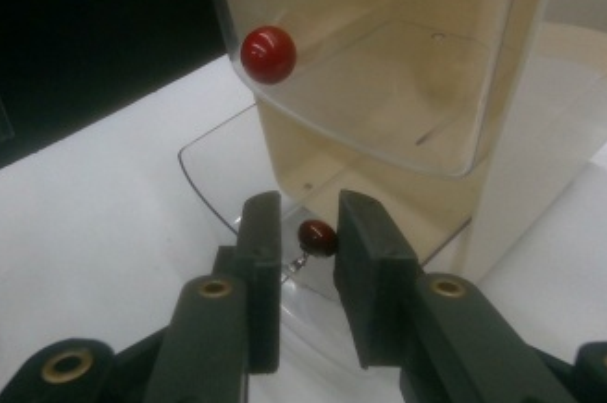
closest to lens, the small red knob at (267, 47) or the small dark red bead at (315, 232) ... small dark red bead
